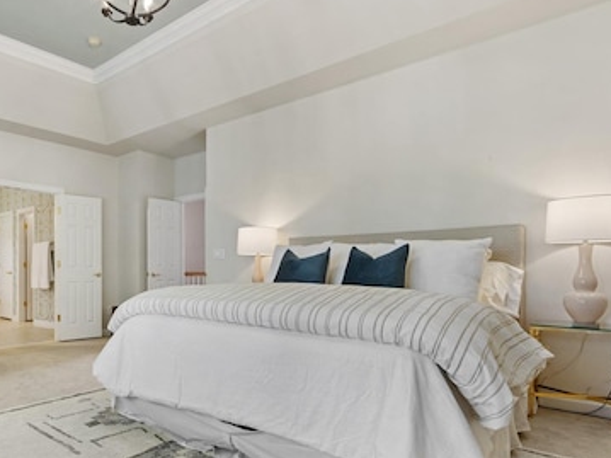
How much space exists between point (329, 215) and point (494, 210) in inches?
54.8

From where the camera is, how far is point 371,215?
4209mm

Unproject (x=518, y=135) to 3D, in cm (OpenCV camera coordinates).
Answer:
(150, -66, 368)

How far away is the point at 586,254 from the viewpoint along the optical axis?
319 centimetres

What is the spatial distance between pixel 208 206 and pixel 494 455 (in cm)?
408

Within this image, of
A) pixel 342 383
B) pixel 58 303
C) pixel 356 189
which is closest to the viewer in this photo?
pixel 342 383

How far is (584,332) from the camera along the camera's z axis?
3241mm

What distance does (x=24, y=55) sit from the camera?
14.4ft

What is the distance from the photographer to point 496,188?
3726mm

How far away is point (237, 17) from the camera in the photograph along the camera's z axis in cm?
394

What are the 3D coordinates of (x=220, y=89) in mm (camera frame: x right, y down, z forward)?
(-888, -1381, 4508)

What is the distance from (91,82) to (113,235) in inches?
83.5

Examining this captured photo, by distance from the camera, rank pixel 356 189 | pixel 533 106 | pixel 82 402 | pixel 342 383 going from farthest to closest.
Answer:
pixel 356 189, pixel 533 106, pixel 82 402, pixel 342 383

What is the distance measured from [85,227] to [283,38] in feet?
11.9

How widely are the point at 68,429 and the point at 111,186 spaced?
4568 millimetres

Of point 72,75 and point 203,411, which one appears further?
point 72,75

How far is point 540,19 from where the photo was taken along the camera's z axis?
361 centimetres

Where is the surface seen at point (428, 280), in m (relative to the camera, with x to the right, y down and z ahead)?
(0.77, 0.35, 3.10)

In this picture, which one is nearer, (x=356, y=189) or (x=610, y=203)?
(x=610, y=203)

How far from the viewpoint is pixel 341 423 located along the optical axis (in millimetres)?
1686

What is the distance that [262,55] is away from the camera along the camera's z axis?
4.13 m

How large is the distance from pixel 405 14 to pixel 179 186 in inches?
159

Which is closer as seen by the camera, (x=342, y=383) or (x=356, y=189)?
(x=342, y=383)
